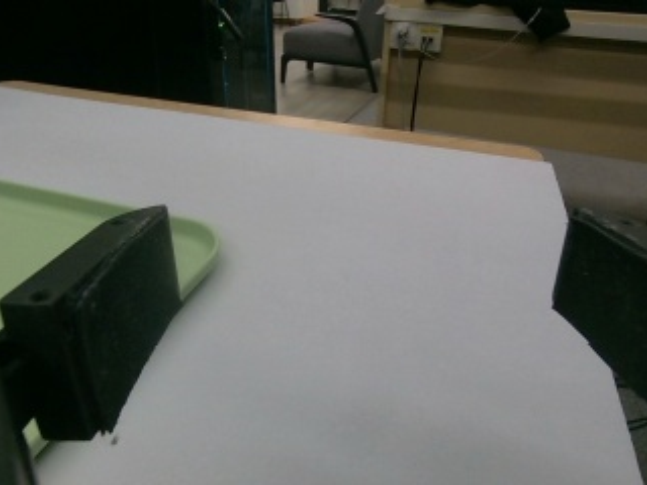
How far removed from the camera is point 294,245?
0.279m

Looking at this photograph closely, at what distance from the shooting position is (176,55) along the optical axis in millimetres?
1285

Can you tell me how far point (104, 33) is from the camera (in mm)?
1122

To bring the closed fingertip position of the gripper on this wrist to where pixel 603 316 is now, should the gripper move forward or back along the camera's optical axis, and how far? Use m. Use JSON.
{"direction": "back", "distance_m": 0.029}

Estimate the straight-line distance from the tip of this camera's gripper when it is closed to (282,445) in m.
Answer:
0.091

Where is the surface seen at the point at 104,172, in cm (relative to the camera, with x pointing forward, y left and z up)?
(37.2, 18.2, 5.8)

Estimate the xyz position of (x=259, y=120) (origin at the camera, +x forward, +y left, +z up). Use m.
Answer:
(0.565, 0.081, 0.156)

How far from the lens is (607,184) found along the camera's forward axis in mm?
1995

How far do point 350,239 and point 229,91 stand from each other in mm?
1503

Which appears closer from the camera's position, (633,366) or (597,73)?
(633,366)

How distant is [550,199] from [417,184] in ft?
0.343

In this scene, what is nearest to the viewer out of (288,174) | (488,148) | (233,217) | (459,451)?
(459,451)

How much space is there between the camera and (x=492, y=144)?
0.505 m

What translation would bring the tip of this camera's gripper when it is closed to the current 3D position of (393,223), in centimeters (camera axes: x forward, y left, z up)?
(19.1, -3.5, 2.0)

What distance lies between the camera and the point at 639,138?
132.6cm

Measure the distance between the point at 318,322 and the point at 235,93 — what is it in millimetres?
1620

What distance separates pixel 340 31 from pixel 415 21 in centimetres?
148.1

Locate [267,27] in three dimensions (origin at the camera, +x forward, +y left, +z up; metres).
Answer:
(1.760, 0.221, 0.861)

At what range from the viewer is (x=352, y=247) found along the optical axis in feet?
0.908

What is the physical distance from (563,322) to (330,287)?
122mm

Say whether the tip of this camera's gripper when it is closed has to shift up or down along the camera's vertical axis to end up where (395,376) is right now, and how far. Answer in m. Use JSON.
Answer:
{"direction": "down", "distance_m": 0.052}

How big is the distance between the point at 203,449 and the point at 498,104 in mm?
1476

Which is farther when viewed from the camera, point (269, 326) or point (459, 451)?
point (269, 326)

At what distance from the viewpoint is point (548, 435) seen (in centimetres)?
16.5

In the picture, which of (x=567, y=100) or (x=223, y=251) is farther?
(x=567, y=100)

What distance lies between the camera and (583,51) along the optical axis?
123.3cm

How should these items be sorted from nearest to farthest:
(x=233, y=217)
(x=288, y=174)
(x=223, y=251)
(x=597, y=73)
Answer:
1. (x=223, y=251)
2. (x=233, y=217)
3. (x=288, y=174)
4. (x=597, y=73)
